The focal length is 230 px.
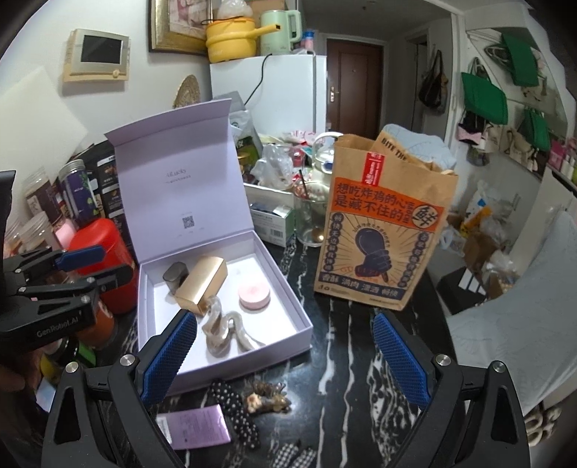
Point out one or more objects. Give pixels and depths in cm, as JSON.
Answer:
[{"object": "black marble table", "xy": [349, 348], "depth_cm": 28.1}, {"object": "brown paper bag", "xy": [382, 230], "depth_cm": 26.7}]

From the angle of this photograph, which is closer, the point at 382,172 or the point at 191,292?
the point at 382,172

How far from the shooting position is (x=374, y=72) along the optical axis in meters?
2.754

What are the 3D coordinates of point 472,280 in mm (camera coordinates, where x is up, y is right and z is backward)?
(-276, 1177, -1072)

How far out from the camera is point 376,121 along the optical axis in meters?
3.264

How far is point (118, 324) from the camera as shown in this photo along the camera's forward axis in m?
0.294

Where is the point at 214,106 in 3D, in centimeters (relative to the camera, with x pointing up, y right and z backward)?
(21.8, -12.4, -32.6)

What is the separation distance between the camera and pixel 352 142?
10.63 inches

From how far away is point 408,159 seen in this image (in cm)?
23.0

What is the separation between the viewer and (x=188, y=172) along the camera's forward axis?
1.172 ft

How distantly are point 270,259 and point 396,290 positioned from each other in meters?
0.202

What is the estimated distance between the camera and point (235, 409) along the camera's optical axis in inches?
7.67

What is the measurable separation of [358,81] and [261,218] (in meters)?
3.649

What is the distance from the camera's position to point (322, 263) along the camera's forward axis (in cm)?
32.3

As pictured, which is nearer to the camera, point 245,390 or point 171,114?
point 245,390

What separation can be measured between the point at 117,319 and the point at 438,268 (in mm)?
1728

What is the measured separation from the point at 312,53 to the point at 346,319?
3.517 ft

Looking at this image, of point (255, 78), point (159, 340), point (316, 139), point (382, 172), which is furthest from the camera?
point (255, 78)
